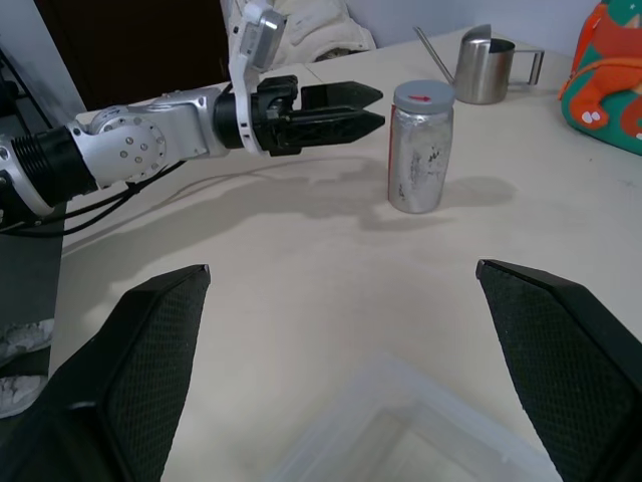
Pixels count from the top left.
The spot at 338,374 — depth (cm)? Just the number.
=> 25.9
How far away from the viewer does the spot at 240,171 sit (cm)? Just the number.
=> 45.4
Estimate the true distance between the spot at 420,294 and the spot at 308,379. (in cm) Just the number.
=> 10.8
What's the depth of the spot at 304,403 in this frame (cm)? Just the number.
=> 24.6
